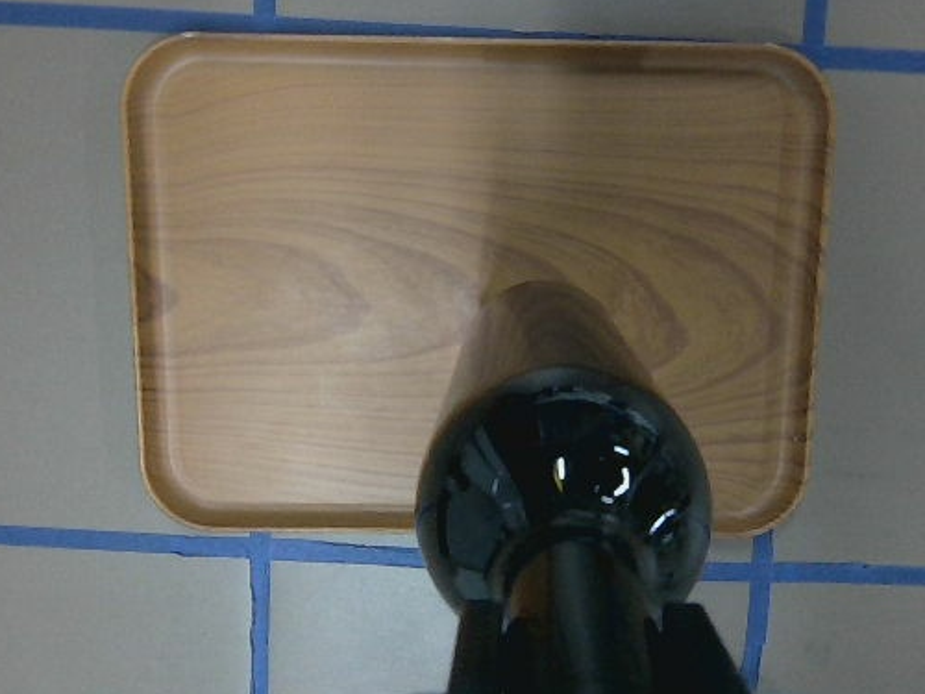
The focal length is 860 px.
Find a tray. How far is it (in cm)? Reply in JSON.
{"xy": [335, 193], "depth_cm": 38.5}
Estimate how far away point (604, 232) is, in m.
0.390
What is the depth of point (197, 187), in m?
0.384
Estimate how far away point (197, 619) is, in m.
0.420
